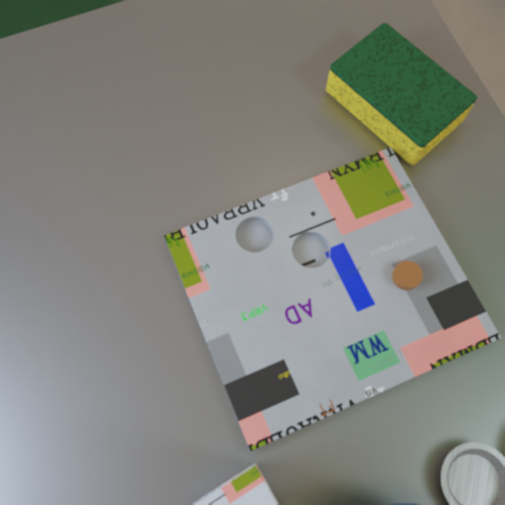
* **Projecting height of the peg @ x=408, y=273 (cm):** 0.9
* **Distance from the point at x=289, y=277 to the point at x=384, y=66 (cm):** 20.3
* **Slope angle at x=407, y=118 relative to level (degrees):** 0
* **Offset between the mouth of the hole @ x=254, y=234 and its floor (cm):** 0.9
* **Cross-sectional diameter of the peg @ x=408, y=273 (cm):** 2.2
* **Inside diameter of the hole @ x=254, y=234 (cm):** 3.2
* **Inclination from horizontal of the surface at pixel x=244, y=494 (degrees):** 0
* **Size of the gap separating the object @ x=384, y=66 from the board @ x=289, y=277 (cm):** 0.4
